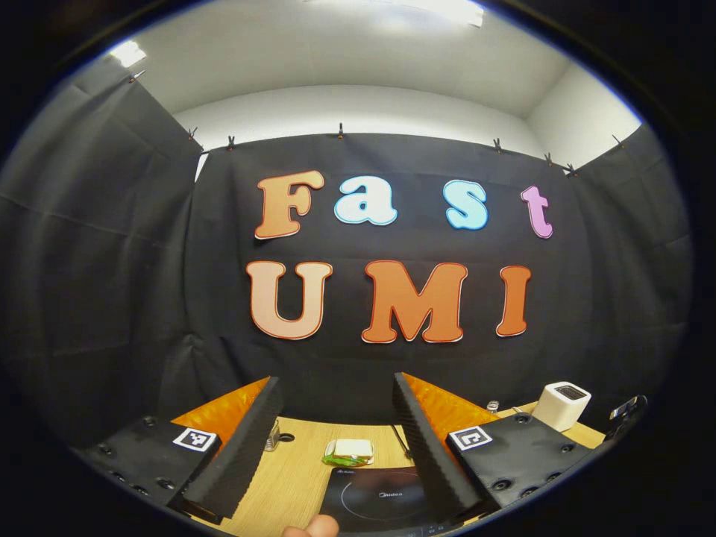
Q: What's the range from the camera to the spot at column 368, row 426?
A: Roughly 70.0 cm.
Q: Does the spot at column 321, row 351 fall at a range of less than 100 cm from the camera? Return a boolean.
A: True
Q: What is the depth value of the spot at column 226, row 343?
A: Roughly 80.5 cm.
Q: How far does the spot at column 226, row 343 sit from the spot at column 321, row 351?
A: Roughly 39.8 cm.
Q: Compute the depth of the spot at column 487, row 279 in camera coordinates.
A: Roughly 77.8 cm.
Q: Which has the lower depth value, the spot at column 501, row 395 or the spot at column 240, row 133?
A: The spot at column 501, row 395.
